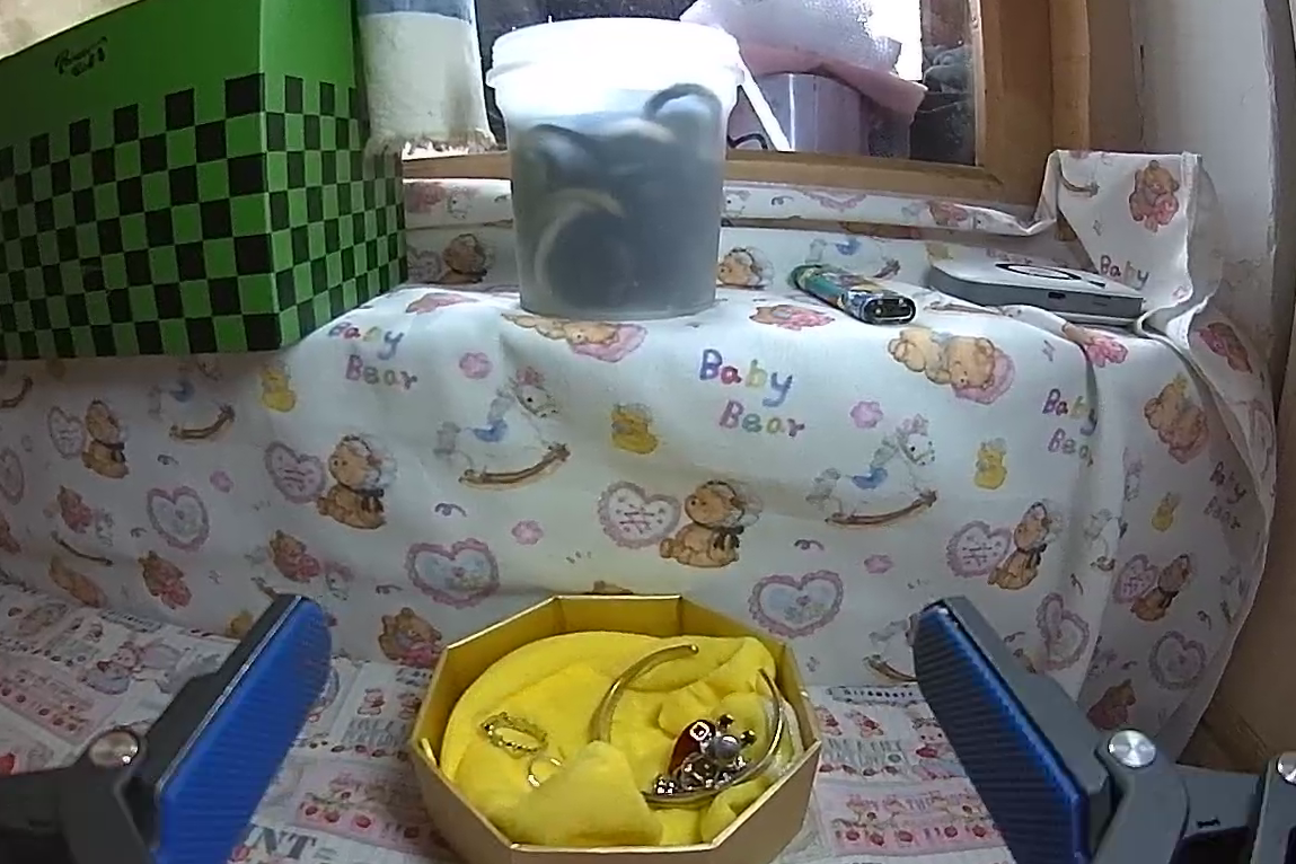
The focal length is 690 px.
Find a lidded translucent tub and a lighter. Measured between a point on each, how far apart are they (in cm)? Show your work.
Lidded translucent tub: at (615, 172), depth ≈ 22.1 cm
Lighter: at (857, 296), depth ≈ 24.0 cm
Difference in the image plane ≈ 9.6 cm
Depth difference = 24.0 - 22.1 = 1.9 cm
Distance = √(difference in the image plane² + depth difference²) = √(9.6² + 1.9²) = 9.8 cm
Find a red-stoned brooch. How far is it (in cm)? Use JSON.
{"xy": [705, 752], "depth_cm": 18.4}
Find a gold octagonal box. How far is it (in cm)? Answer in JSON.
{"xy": [620, 854], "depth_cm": 13.9}
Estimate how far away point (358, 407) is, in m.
0.23
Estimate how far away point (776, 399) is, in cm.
21.8
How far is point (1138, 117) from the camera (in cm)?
28.2
